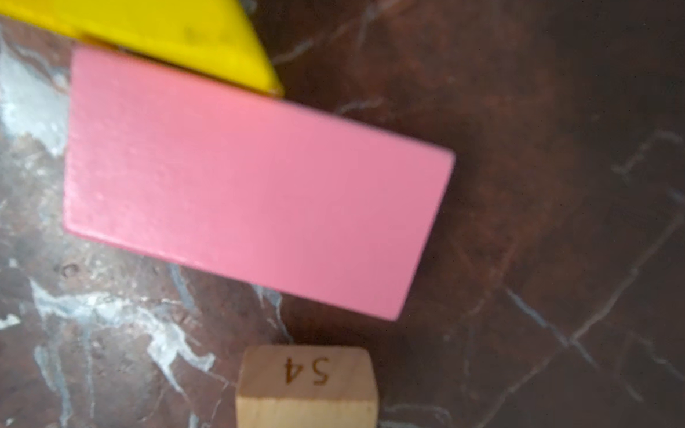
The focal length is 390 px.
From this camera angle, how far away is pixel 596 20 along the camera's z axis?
79 millimetres

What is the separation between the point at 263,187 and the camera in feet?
0.211

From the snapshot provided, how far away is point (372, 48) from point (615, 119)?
0.049 meters

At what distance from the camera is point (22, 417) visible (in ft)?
0.280

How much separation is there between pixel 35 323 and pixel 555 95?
118mm

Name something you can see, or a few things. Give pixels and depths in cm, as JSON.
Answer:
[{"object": "pink brick", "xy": [251, 191], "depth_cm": 6.4}]

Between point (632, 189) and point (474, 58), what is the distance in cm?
4.2

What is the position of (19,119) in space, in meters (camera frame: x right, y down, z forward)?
(-0.063, -0.017, 0.072)

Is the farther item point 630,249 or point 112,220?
point 630,249

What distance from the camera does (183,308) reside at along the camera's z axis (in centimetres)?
8.2

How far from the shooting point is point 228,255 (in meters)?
0.066

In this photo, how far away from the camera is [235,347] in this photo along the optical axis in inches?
3.36

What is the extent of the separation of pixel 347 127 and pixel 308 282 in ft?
0.083

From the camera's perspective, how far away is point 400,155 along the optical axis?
65 millimetres

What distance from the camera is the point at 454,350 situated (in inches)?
3.54

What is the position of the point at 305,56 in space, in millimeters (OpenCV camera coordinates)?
(-7, -26, 74)
